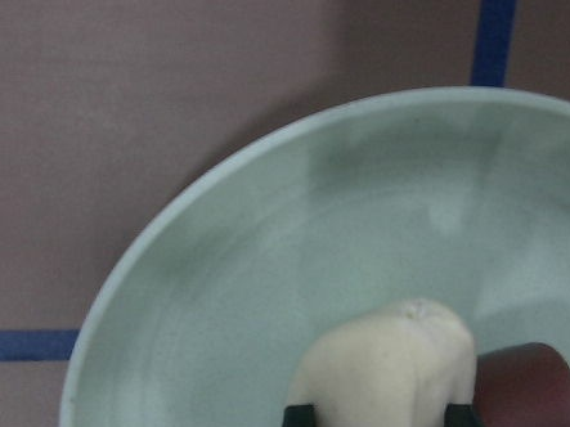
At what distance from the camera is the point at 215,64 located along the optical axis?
0.15 metres

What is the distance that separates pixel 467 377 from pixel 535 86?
82 millimetres

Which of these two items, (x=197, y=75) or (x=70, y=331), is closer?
(x=197, y=75)

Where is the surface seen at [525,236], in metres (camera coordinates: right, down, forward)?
(0.071, 0.007, 0.172)

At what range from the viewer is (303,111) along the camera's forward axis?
6.24 inches

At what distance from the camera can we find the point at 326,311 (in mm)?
176

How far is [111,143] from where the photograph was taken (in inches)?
6.23

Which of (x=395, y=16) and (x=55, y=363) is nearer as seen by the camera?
(x=395, y=16)

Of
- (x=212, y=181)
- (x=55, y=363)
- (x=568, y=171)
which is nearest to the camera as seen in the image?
(x=212, y=181)

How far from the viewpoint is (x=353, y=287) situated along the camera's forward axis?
17.4cm

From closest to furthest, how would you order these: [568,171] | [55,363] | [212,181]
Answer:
[212,181] → [568,171] → [55,363]

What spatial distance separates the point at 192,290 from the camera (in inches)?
6.54

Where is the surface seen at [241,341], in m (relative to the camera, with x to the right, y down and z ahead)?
(-0.013, 0.038, 0.176)

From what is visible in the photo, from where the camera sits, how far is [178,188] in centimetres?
16.3

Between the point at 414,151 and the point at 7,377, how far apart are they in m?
0.13

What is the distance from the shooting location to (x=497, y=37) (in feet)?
0.51

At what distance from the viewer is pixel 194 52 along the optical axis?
0.15 metres

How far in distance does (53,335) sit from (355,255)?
8.9cm

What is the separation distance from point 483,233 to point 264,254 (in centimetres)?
6.4

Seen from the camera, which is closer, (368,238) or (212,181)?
(212,181)

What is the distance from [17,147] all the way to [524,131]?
128mm

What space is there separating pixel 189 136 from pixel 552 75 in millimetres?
101

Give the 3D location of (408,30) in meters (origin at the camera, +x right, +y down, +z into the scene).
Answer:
(0.032, -0.048, 0.154)
